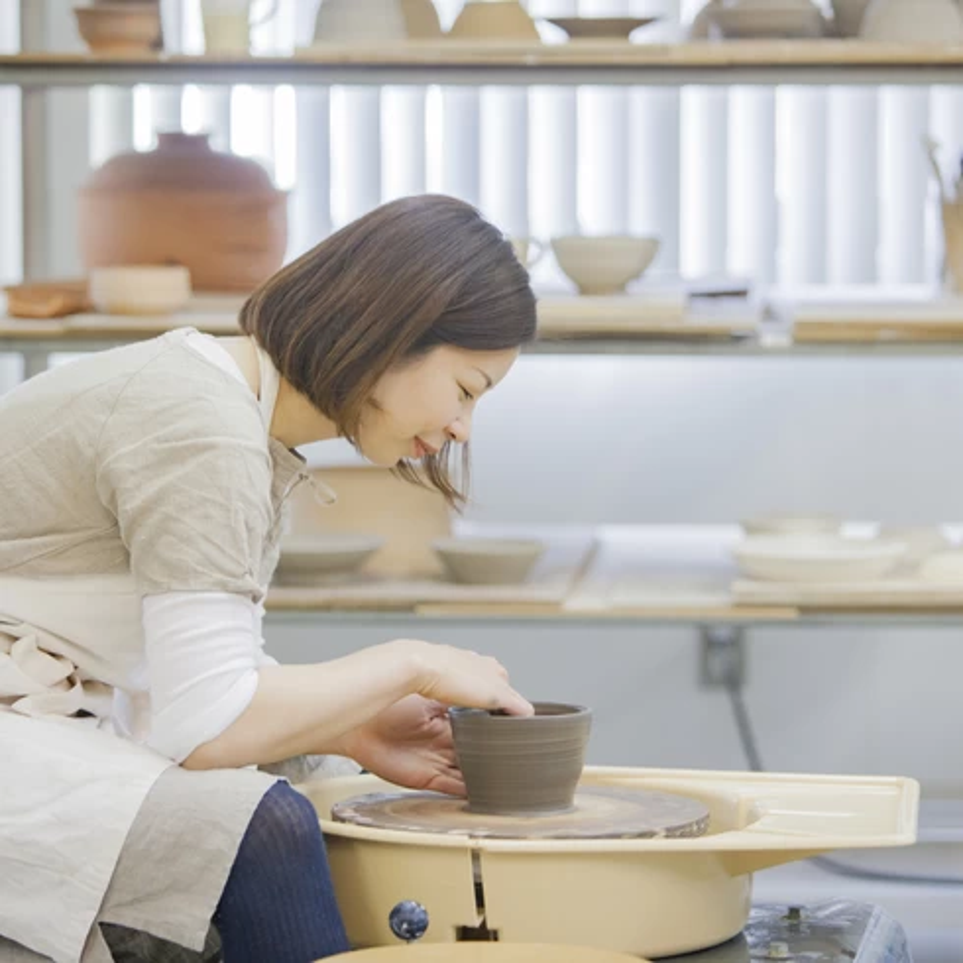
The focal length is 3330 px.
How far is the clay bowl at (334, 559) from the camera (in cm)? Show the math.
Endpoints: (278, 560), (376, 551)
Actual span ≈ 14.9 cm
Apparent span = √((376 - 278)² + (560 - 551)²) = 98 px
Distance from the camera = focal length · actual span / apparent span = 3330 · 14.9 / 98 = 506.3 cm
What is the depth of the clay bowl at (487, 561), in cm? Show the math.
Endpoints: (435, 552), (542, 552)
Actual span ≈ 15.9 cm
Apparent span = 542 - 435 = 107 px
Distance from the camera = focal length · actual span / apparent span = 3330 · 15.9 / 107 = 494.8 cm
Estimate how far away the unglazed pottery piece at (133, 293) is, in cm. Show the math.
Endpoints: (88, 291), (191, 289)
Actual span ≈ 15.3 cm
Apparent span = √((191 - 88)² + (291 - 289)²) = 103 px
Distance from the camera = focal length · actual span / apparent span = 3330 · 15.3 / 103 = 494.7 cm
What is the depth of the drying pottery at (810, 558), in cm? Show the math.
Endpoints: (735, 556), (904, 556)
Actual span ≈ 24.4 cm
Apparent span = 904 - 735 = 169 px
Distance from the camera = focal length · actual span / apparent span = 3330 · 24.4 / 169 = 480.8 cm
